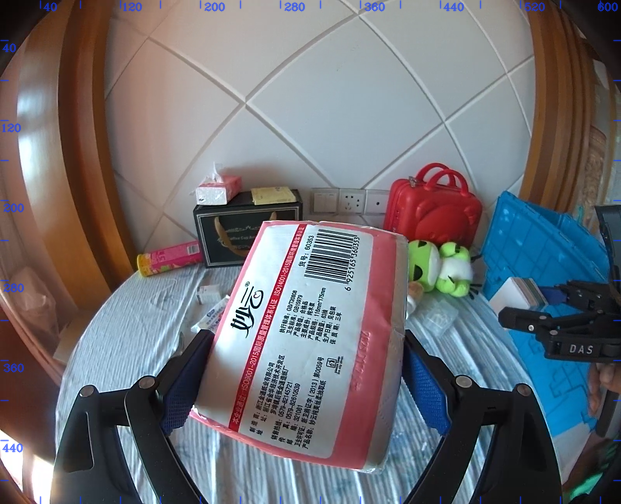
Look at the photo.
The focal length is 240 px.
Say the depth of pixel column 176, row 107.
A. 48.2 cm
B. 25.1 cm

A

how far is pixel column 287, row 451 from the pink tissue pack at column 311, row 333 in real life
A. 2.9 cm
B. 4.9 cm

B

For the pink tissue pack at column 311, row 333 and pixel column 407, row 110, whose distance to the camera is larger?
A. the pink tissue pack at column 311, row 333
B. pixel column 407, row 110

B

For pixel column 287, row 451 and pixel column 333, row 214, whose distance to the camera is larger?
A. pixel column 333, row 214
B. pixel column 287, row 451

A

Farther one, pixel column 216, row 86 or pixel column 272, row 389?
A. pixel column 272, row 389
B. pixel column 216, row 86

B

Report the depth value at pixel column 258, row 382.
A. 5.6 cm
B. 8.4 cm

B

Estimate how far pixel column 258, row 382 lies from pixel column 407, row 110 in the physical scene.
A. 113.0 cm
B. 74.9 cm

B

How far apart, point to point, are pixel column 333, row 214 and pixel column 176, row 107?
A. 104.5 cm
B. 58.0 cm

B

